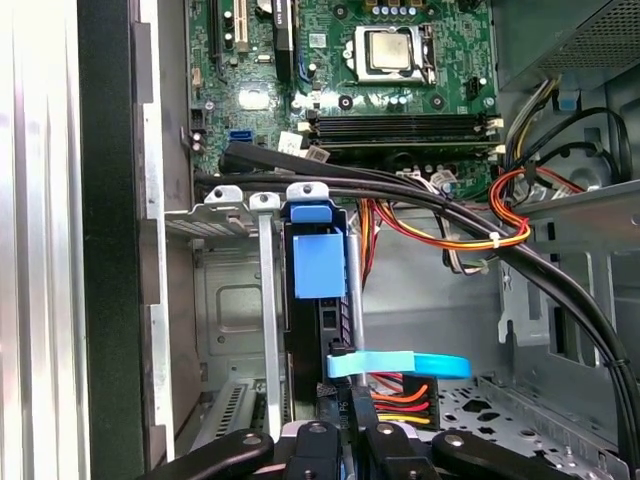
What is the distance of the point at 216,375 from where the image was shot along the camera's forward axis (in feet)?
1.00

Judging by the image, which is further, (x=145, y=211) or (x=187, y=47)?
(x=187, y=47)

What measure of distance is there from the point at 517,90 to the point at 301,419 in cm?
31.9

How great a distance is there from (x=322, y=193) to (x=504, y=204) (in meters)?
0.19

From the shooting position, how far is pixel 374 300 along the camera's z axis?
12.64 inches

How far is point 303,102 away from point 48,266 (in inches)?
9.28

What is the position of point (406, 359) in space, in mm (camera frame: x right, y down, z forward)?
(34, 46, 157)

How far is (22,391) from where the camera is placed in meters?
0.30

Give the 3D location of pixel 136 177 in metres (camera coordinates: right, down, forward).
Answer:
(-0.067, -0.025, 0.143)

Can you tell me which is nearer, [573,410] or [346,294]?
[346,294]

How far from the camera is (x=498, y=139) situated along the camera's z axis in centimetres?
29.7

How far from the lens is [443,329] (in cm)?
32.6

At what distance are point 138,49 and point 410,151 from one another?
194 mm

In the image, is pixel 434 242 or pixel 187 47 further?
pixel 187 47

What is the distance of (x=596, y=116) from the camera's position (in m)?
0.34

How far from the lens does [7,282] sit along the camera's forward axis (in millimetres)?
301

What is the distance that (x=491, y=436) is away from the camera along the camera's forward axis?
0.23 meters

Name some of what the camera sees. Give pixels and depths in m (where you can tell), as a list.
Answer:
- drive cage (235, 299): 0.310 m
- flat blue data cable (400, 364)
